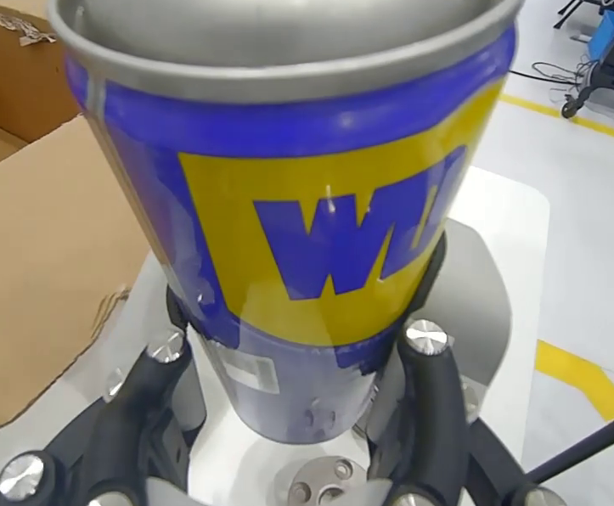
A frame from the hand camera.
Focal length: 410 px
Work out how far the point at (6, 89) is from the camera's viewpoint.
I'd say 39.0 centimetres.
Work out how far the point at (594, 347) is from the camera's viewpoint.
I'd say 112.8 centimetres.
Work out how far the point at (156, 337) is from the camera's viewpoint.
I'd say 8.9 centimetres.
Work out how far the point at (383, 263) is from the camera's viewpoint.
I'd say 6.9 centimetres.
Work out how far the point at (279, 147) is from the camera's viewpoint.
I'd say 4.8 centimetres.
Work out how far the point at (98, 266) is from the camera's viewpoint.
I'd say 16.3 centimetres.
